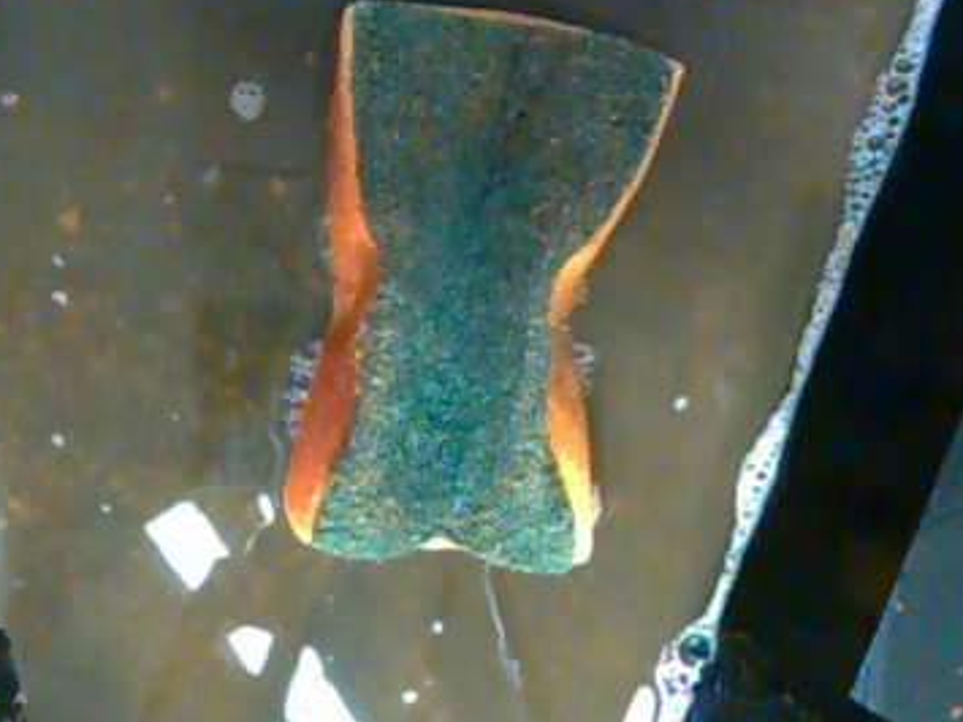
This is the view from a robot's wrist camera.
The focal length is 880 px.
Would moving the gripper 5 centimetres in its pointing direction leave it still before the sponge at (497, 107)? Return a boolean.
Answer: True
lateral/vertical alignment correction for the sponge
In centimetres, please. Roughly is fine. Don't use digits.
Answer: Two centimetres to the right, then five centimetres up.
